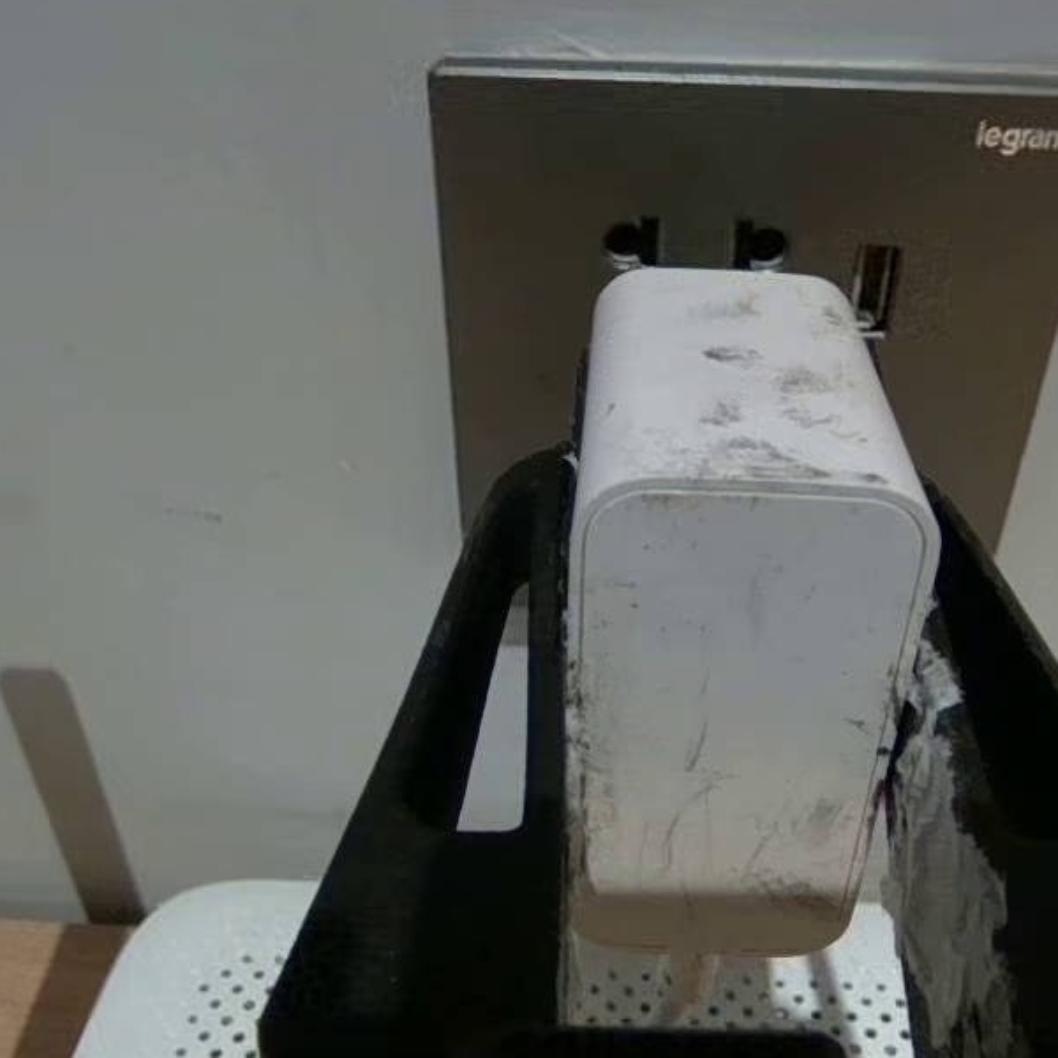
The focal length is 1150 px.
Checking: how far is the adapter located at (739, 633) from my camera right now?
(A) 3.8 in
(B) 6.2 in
A
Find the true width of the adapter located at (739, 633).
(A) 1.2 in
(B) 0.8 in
A
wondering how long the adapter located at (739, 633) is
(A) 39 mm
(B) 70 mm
B
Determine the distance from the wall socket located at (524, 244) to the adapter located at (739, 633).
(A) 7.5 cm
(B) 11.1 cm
A
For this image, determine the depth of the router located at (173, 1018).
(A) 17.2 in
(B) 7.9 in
B
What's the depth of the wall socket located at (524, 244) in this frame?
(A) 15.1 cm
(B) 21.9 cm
A
